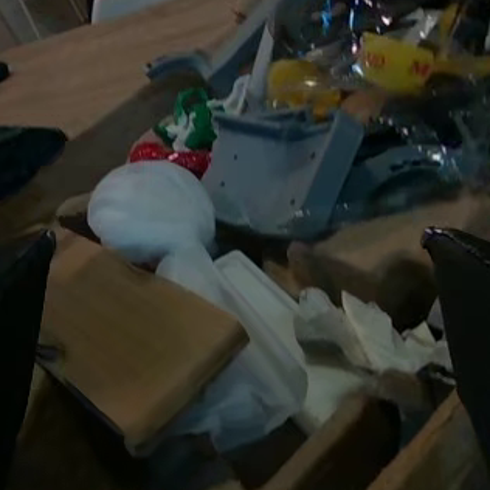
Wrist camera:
In reality, the crumpled white wad is 4 cm wide.
Judging by eye, the crumpled white wad is 21 cm from the camera.
